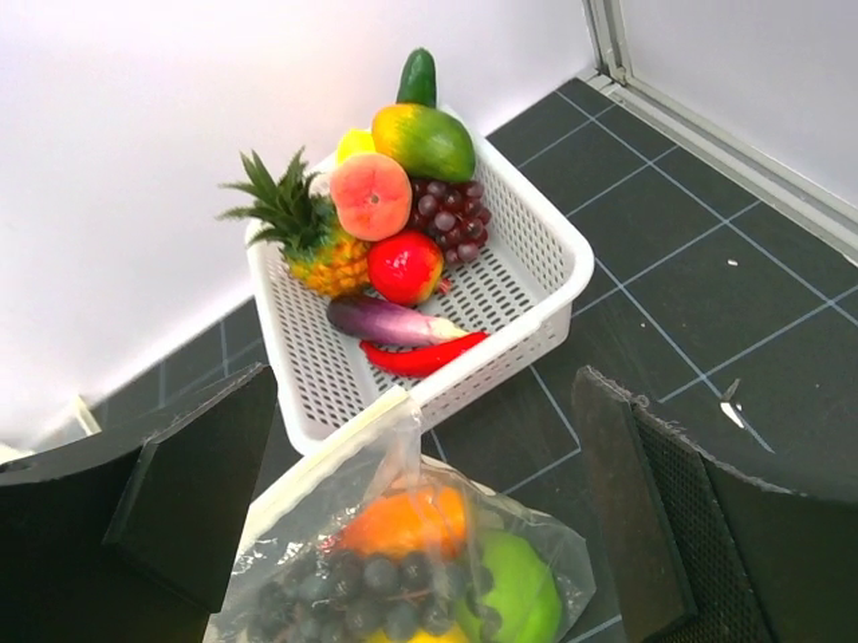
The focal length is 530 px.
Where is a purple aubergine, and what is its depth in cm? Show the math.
Pixel: (368, 318)
Endpoints: (390, 343), (401, 306)
Span in the image = sqrt((401 - 390)^2 + (343 - 306)^2) = 39 px
True span: about 3.7 cm
Depth = focal length * true span / span in the image = 530 * 3.7 / 39 = 50.3 cm
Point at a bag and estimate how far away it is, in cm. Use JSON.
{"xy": [412, 568], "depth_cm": 26.8}
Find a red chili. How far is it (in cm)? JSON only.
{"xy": [418, 362], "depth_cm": 47.1}
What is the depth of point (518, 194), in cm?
43.2
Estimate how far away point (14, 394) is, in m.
0.706
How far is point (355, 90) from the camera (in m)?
0.593
